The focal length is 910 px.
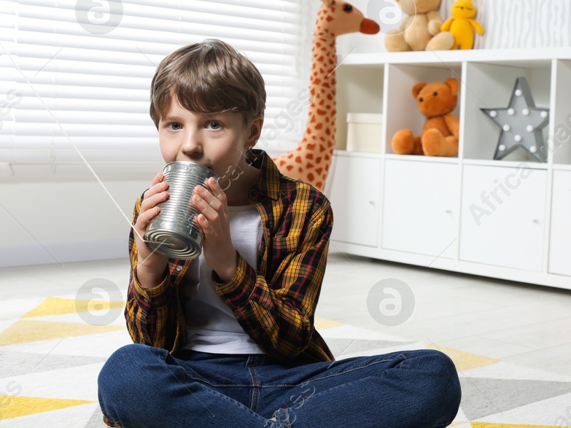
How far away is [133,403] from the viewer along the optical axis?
1.02 meters

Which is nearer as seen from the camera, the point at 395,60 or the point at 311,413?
the point at 311,413

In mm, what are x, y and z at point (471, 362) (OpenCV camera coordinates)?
(355, 282, 1771)

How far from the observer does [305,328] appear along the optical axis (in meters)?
1.11

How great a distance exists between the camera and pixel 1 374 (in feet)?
5.11

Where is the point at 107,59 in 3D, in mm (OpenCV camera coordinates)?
(-579, -503, 2899)

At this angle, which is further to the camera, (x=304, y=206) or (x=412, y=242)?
(x=412, y=242)

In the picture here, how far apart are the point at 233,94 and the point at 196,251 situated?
0.21m

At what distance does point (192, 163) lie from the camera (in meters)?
0.94

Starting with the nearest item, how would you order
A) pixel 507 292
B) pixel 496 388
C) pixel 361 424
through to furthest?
pixel 361 424 → pixel 496 388 → pixel 507 292

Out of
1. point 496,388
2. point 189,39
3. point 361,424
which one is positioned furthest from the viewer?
point 189,39

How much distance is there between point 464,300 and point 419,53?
0.90 meters

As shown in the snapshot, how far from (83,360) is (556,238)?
1.48 metres

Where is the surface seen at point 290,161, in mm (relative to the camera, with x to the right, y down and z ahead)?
(14, -150, 2579)

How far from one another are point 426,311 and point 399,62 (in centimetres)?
107

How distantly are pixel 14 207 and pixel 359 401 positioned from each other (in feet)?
6.21

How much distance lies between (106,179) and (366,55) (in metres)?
0.99

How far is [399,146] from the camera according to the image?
9.87 ft

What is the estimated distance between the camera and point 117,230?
2999 millimetres

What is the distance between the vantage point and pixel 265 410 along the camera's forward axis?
110 centimetres

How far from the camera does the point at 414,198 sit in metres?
2.95

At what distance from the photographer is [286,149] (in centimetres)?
352

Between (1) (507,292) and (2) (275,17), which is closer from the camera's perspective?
(1) (507,292)
